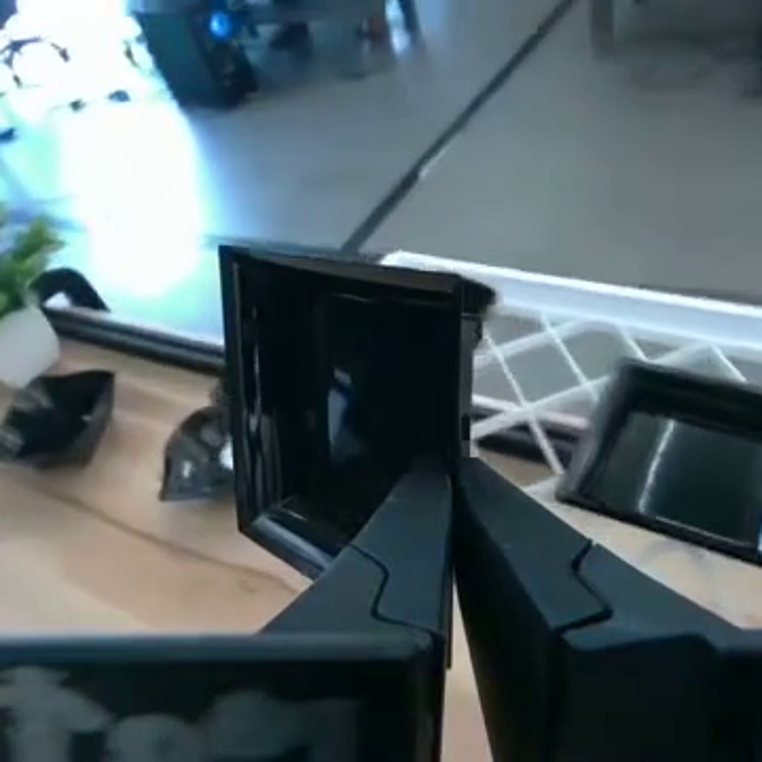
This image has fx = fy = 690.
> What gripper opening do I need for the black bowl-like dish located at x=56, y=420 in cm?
9
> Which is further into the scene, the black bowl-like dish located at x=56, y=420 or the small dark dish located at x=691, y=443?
black bowl-like dish
